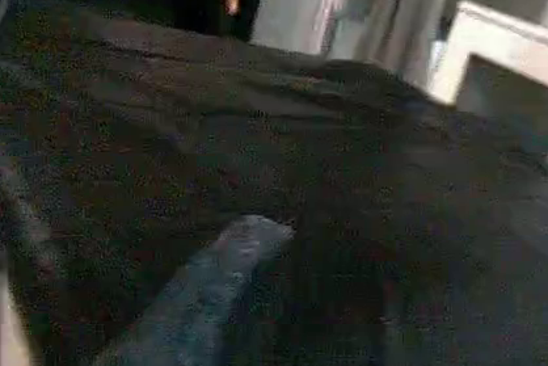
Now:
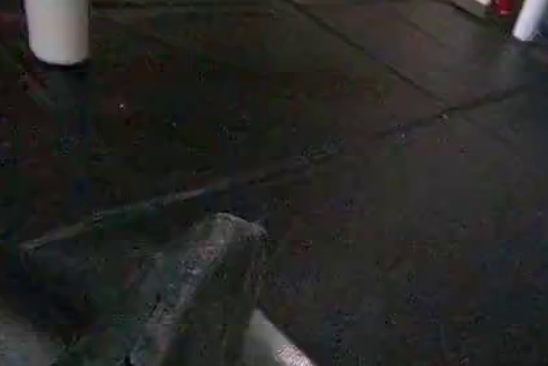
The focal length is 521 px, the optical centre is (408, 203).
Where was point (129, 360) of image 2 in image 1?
on the gripper
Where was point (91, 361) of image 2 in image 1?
on the gripper
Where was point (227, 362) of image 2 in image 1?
on the gripper
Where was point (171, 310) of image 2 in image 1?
on the gripper
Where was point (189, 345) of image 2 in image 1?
on the gripper
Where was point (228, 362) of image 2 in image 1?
on the gripper
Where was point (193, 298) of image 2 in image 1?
on the gripper
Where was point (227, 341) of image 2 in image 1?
on the gripper
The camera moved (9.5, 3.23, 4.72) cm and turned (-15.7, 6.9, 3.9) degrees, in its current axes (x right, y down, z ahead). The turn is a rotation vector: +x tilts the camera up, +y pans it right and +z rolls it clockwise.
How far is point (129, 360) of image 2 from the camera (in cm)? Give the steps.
Same point in image 1: it moves with the camera, so can't triangulate
Estimated depth ≈ 6.0 cm
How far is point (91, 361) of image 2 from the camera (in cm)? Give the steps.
Same point in image 1: it moves with the camera, so can't triangulate
Estimated depth ≈ 6.0 cm
